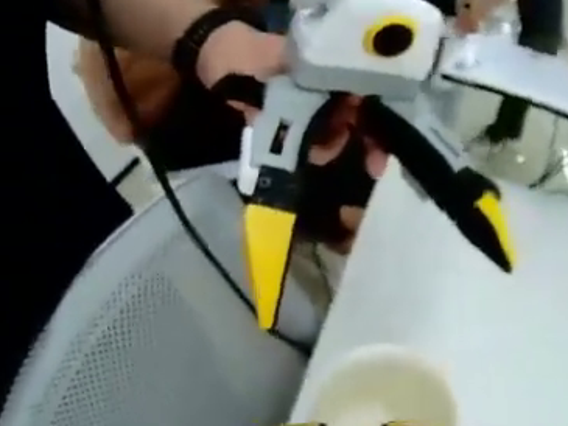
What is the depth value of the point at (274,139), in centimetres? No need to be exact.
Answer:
16cm
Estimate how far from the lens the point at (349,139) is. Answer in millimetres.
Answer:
218mm
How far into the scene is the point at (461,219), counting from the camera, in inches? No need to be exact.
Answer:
7in
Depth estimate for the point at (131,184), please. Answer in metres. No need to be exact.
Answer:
1.99m
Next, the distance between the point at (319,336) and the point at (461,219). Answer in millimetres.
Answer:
163mm
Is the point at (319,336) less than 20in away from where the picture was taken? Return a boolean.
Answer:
true
